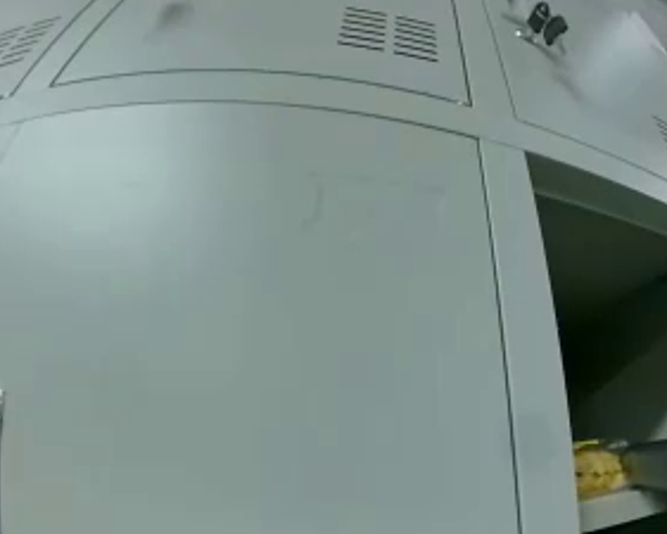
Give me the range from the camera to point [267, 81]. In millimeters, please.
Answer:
207
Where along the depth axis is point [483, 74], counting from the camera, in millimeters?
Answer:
236
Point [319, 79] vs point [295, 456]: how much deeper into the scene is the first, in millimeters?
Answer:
98
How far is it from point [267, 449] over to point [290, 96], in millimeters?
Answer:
173
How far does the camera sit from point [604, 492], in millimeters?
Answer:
151
